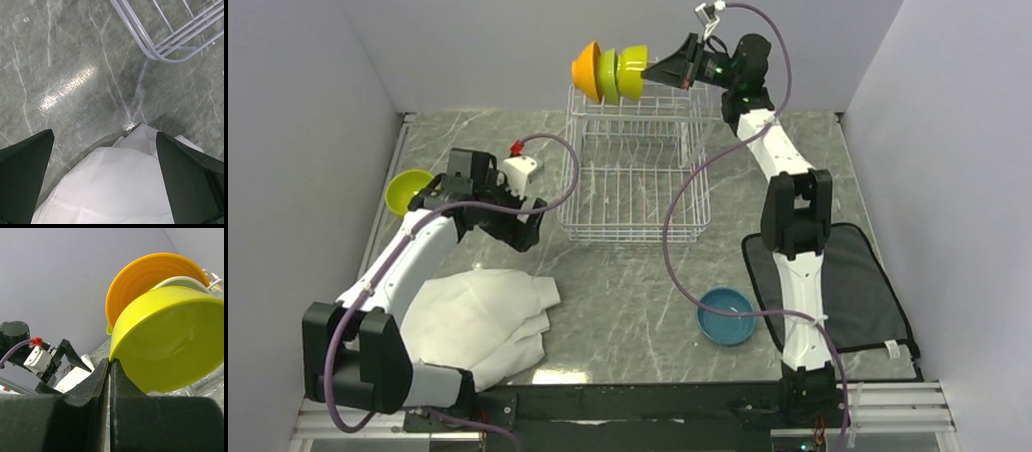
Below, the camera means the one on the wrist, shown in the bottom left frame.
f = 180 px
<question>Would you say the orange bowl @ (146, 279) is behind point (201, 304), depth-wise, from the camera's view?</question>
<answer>yes</answer>
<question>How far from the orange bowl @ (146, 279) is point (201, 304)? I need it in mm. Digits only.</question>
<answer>83</answer>
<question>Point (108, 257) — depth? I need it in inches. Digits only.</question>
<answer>27.2</answer>
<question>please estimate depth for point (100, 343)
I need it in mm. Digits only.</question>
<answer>909</answer>
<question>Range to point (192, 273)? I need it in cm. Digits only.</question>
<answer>20.1</answer>
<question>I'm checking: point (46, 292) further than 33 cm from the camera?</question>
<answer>yes</answer>
